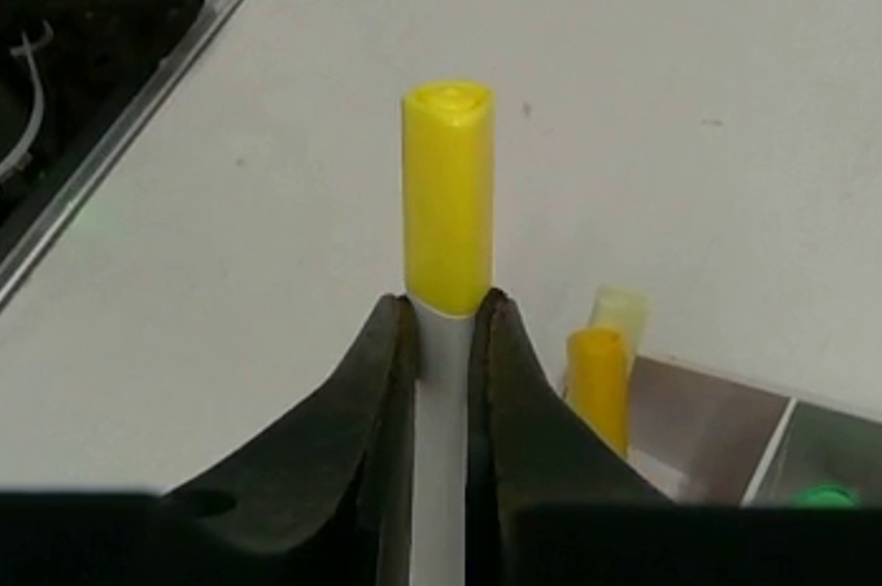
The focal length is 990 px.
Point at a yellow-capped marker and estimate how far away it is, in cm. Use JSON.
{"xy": [448, 119], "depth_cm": 12.6}
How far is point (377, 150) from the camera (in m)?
0.351
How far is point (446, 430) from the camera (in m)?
0.152
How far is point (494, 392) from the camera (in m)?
0.105
